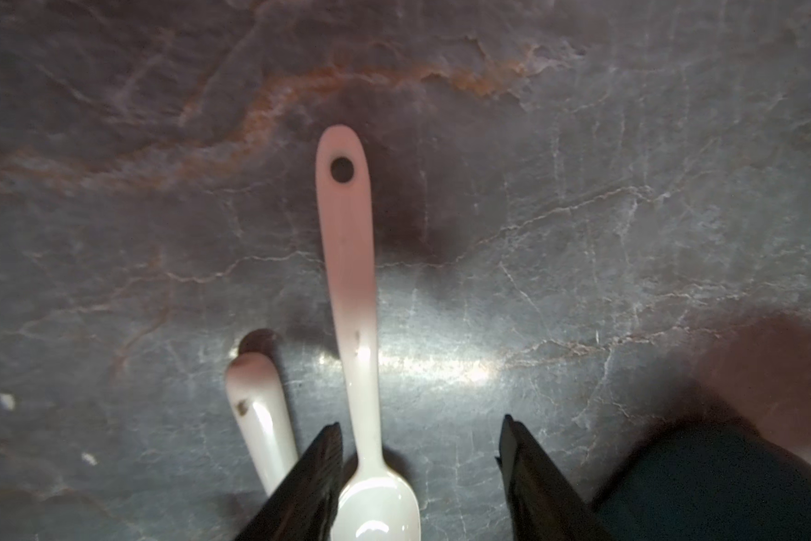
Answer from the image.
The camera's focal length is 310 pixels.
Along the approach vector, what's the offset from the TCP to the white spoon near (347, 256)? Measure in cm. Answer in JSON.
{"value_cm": 1.9}
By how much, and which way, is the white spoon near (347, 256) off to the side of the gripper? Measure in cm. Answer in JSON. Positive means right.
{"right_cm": -2.2}
